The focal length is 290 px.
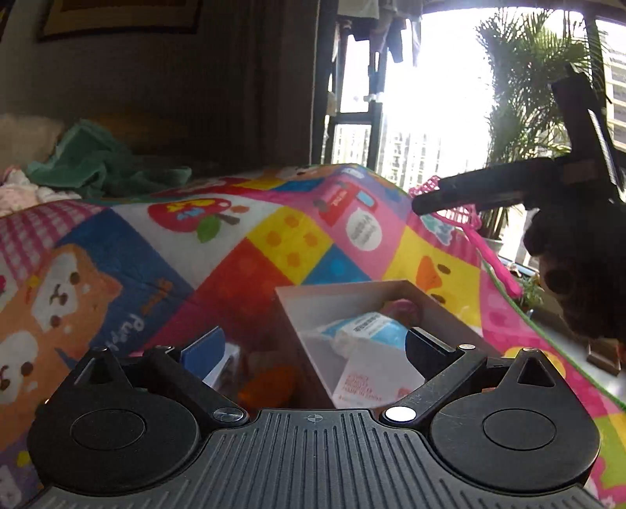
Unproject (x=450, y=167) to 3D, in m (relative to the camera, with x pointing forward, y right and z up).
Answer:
(2.172, 1.144, 0.765)

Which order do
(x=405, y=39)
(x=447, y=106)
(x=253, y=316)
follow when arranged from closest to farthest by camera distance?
(x=253, y=316)
(x=405, y=39)
(x=447, y=106)

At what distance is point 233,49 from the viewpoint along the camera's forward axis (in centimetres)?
73.6

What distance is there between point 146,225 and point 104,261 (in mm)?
78

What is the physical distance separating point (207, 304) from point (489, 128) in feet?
6.477

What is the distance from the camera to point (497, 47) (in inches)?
46.10

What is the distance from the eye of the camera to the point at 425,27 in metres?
1.600

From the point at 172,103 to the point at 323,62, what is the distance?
0.523 m

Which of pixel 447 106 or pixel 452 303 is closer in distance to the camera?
pixel 452 303

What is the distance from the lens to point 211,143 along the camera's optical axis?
0.899m

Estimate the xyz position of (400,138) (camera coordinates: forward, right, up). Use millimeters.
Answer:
(2540, 828, 1149)

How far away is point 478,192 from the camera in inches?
7.06

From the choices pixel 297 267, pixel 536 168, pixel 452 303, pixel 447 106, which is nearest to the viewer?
pixel 536 168

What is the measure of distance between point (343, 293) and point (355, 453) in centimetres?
33.0

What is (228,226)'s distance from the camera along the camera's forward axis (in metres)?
0.383

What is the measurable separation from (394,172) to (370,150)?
1.128 ft

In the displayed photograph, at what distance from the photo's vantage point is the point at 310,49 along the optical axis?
2.039 ft

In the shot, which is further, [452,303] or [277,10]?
[277,10]

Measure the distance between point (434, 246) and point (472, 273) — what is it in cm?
10.2

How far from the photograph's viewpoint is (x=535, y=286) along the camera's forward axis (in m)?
1.516

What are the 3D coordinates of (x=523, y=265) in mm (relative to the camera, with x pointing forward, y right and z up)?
(1744, 1537, -46)

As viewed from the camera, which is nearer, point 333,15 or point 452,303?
point 452,303

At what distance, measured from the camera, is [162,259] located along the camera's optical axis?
342 millimetres
